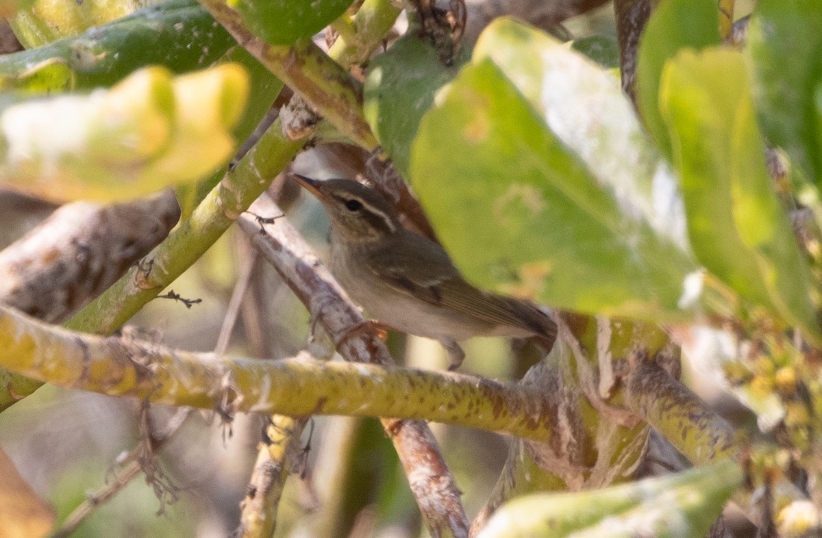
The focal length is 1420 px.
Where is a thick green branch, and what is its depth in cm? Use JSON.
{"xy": [190, 235], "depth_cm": 54.4}
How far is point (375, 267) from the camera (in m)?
0.802
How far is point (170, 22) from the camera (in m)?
0.457
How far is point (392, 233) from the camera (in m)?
0.814
